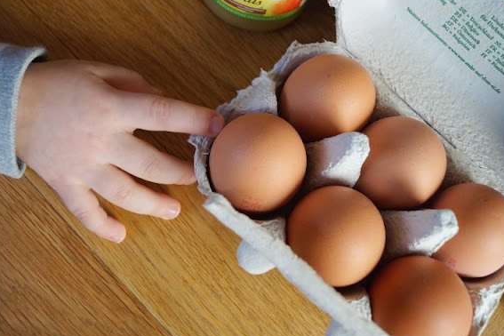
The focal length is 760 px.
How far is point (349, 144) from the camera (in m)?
0.342
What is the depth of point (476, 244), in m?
0.348
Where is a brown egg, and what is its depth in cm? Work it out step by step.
Pixel: (258, 163)
Edge pixels: (243, 211), (272, 115)
Span in the image = √((272 − 243)² + (211 − 115)²) = 100 px
Physical span ≈ 4.5 cm
Distance = focal length × physical span / span in the image = 760 × 4.5 / 100 = 34.2 cm
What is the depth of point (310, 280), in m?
0.312
